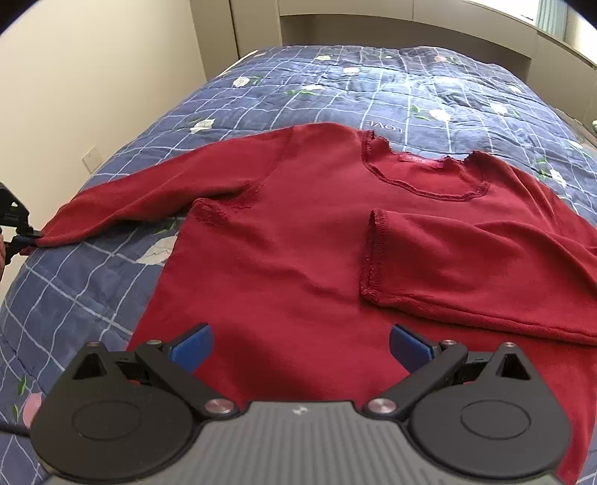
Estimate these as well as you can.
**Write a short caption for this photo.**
A red long-sleeved top lies on a blue floral bedspread in front of a robot gripper.

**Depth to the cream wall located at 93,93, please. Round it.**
~80 centimetres

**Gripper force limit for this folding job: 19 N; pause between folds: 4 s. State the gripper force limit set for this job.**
The gripper force limit is 19 N.

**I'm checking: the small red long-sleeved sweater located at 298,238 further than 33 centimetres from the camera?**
no

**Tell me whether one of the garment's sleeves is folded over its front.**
Yes, one sleeve is folded across.

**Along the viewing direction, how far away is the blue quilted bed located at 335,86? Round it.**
~50 centimetres

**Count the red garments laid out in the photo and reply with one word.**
One

